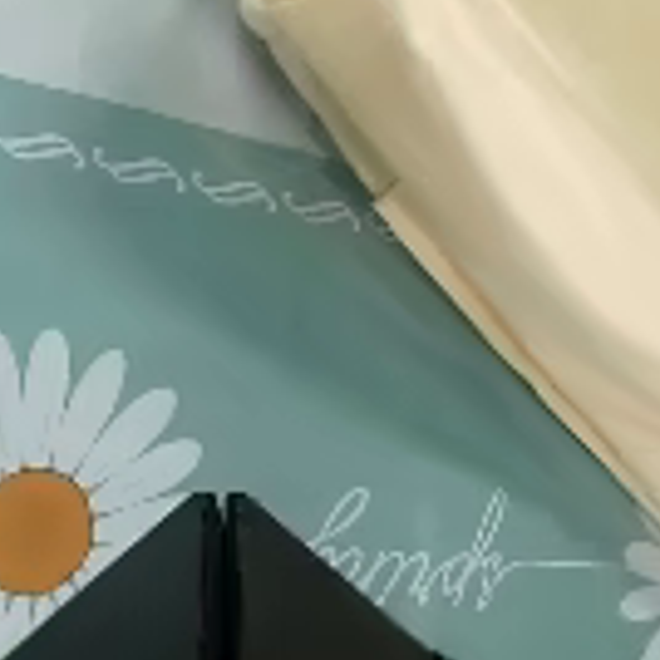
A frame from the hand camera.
Q1. What's the front-to-back distance from point x=238, y=229 to point x=627, y=613, relative to the camera, in millimeters?
A1. 97

Q2. Please tell me the depth of point x=618, y=430 as seen from the camera. In millimeters, please.
A2. 433

Q3. please estimate depth for point x=539, y=426
In millimeters, please.
A3. 461

Q4. Estimate depth: point x=421, y=391. In millimeters, please.
A4. 429

Q5. Quick one: depth of point x=32, y=357, in millimeters?
A5. 345

Q6. Is point x=632, y=445 more than 300 mm from where the picture was taken?
A6. Yes

